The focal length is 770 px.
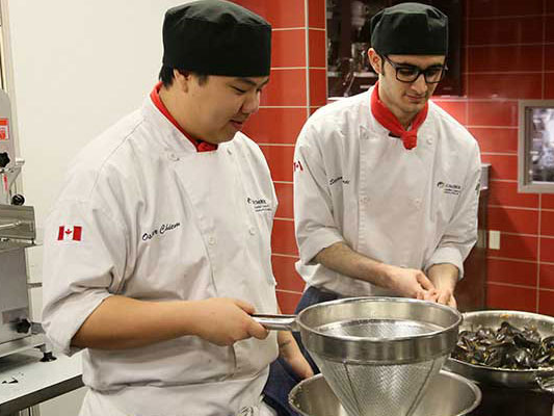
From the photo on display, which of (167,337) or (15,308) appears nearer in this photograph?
(167,337)

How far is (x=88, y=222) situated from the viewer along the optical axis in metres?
1.46

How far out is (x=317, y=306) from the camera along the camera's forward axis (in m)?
1.54

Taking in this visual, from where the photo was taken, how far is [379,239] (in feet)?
7.93

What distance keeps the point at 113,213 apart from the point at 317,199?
3.42 ft

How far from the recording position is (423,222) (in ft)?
7.94

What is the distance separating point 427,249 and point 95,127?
1656 mm

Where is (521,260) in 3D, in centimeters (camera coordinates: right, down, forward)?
(162, 35, 508)

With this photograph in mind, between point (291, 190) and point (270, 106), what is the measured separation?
448 millimetres

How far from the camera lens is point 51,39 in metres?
3.17

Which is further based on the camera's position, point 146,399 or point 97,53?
point 97,53

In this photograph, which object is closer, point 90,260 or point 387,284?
point 90,260

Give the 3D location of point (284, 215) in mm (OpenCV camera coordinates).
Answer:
(38, 41, 4031)

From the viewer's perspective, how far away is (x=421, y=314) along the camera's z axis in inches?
61.4

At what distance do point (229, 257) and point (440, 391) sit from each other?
21.7 inches

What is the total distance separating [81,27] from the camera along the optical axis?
3301 mm

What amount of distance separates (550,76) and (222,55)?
3.89 meters

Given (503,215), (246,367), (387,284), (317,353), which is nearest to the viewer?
(317,353)

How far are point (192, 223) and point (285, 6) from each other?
2.50 metres

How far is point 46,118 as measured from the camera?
10.4ft

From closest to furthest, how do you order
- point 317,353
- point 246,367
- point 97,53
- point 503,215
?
point 317,353 < point 246,367 < point 97,53 < point 503,215

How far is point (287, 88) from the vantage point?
3888 mm

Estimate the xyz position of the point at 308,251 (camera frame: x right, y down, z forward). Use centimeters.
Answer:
(10, 14, 241)
